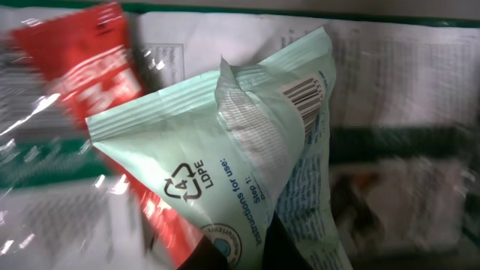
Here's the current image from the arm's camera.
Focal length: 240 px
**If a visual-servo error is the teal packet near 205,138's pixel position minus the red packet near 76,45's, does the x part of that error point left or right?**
right

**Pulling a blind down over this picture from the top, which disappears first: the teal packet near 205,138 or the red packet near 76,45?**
the red packet

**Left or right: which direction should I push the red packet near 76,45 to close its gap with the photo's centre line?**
right

